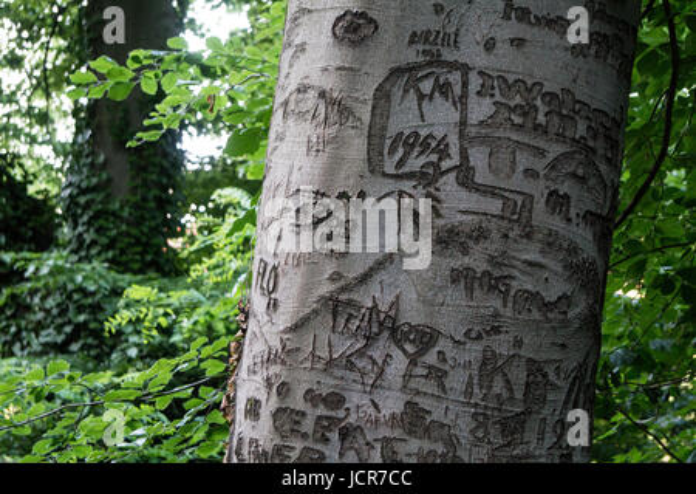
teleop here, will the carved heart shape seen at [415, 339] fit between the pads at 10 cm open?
Yep.
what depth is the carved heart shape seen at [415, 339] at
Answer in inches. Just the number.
64
